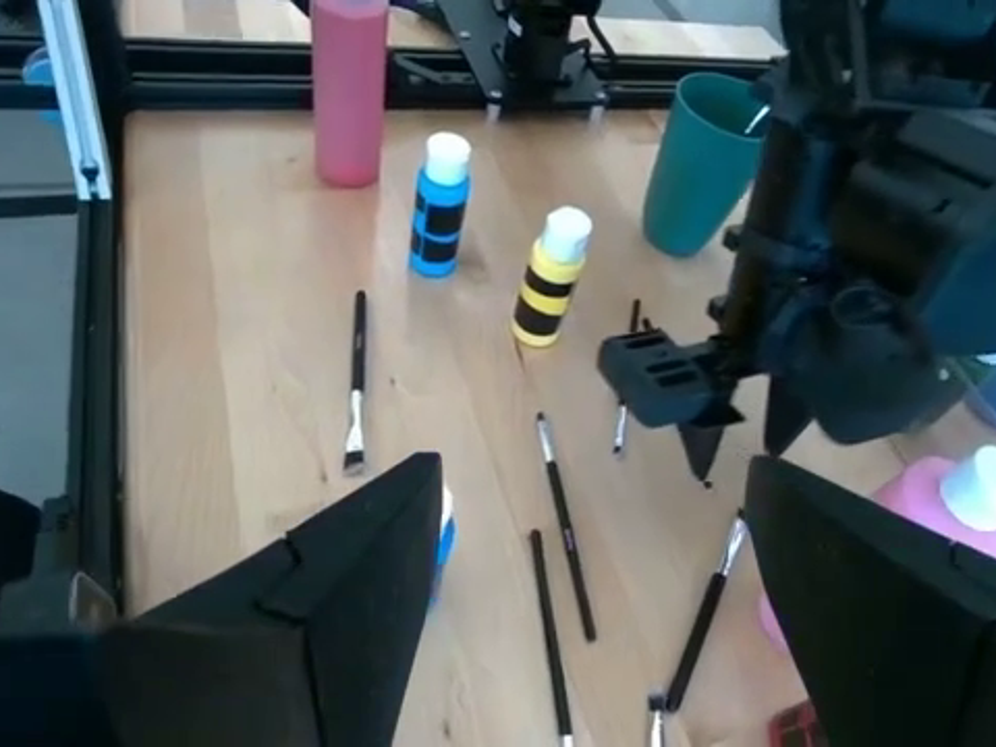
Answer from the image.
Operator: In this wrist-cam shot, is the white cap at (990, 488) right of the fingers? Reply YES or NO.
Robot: YES
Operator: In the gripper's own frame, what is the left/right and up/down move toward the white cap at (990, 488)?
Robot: 16.1 centimetres right, 7.7 centimetres down.
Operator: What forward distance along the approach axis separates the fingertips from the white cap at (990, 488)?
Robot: Approximately 12.7 centimetres.
